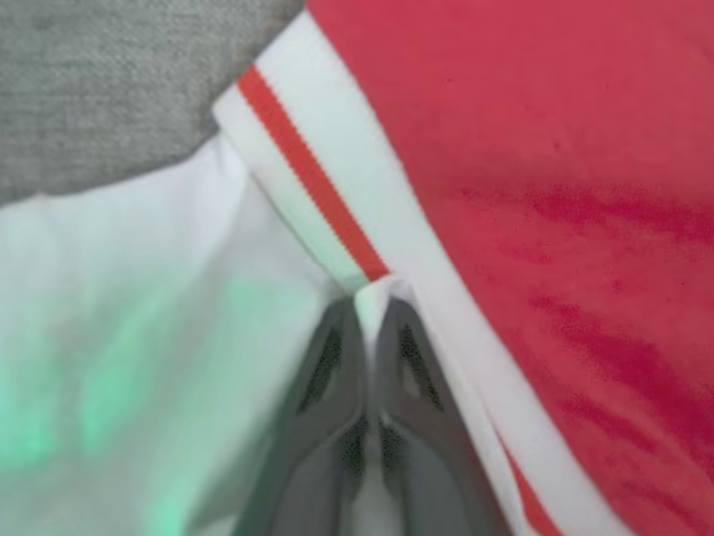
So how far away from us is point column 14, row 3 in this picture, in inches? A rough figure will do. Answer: That's 4 in.
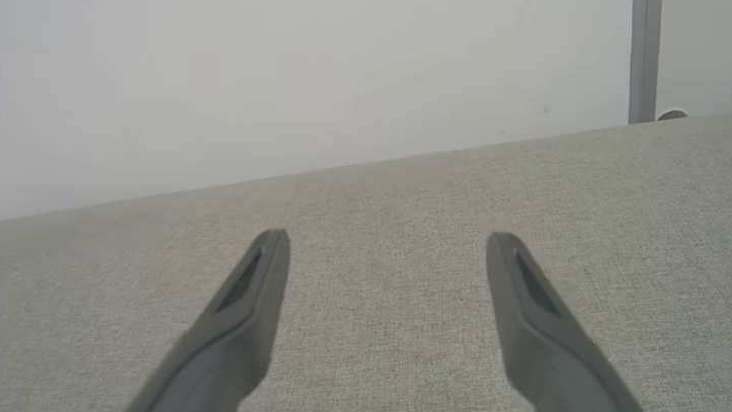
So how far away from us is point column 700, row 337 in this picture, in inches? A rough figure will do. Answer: That's 9 in.
